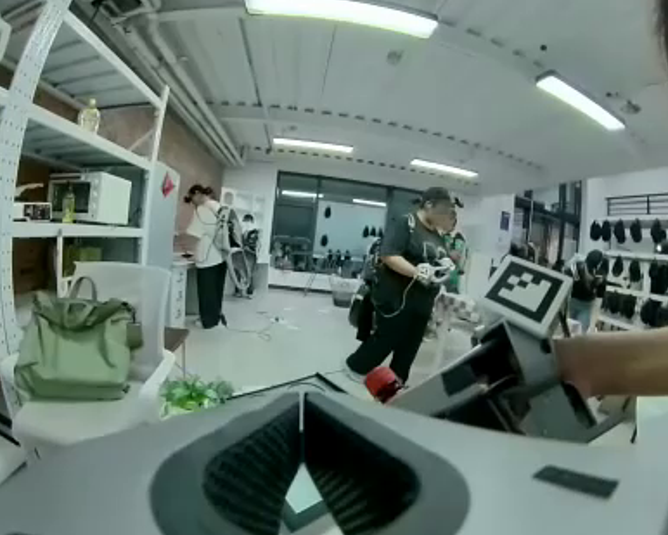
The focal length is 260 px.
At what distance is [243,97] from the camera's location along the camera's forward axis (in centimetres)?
288.9

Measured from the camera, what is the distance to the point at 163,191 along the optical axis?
157.8 cm

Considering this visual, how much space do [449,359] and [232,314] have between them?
2563mm

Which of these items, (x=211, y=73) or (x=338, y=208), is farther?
(x=338, y=208)

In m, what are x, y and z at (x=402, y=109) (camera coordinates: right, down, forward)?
(0.894, -1.963, 2.984)

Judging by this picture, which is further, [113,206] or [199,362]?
[199,362]

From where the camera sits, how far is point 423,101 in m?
2.725

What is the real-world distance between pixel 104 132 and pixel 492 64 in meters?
3.322

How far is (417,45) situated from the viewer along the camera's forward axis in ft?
6.057

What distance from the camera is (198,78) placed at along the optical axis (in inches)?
93.58

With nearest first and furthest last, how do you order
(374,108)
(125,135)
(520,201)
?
(125,135) → (374,108) → (520,201)

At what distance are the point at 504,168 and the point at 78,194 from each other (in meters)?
5.430

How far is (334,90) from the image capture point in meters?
2.725

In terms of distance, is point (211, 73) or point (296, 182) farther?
point (296, 182)

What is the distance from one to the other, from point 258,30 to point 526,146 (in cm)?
375.7

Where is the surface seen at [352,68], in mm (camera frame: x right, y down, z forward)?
(232, -2005, 2278)

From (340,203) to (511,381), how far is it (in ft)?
14.622

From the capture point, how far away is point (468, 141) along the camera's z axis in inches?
138.40

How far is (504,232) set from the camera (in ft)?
15.633

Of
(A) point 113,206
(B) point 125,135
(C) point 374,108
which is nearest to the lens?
(A) point 113,206

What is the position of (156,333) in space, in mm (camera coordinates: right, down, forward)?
(-657, 251, 828)

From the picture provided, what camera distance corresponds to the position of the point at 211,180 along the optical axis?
4.006 metres

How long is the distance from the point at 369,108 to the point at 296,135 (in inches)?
54.86
